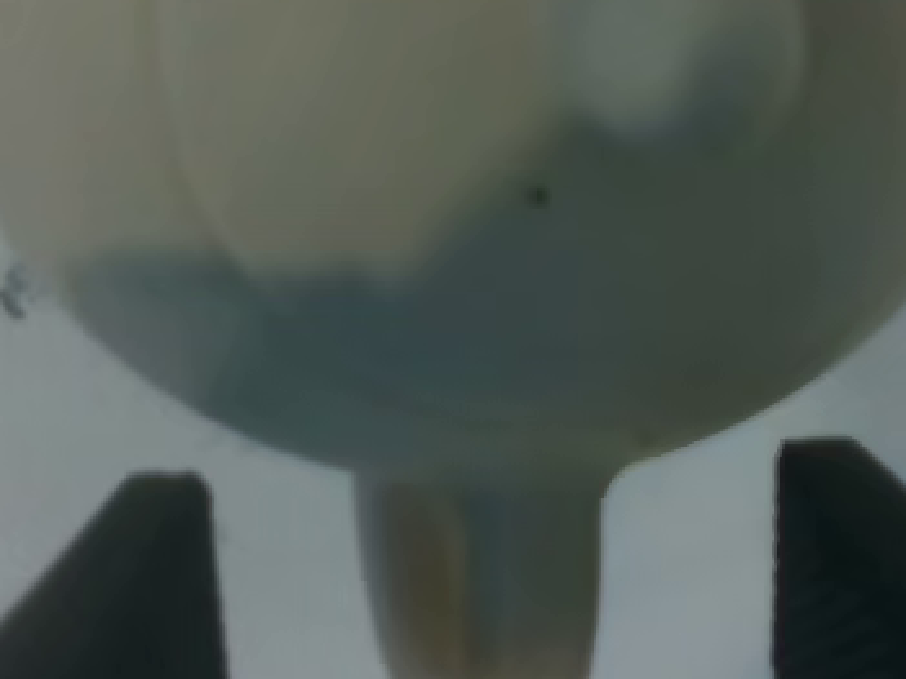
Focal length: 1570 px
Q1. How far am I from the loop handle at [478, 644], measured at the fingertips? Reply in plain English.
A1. The Euclidean distance from the gripper fingertips to the loop handle at [478, 644] is 66 millimeters.

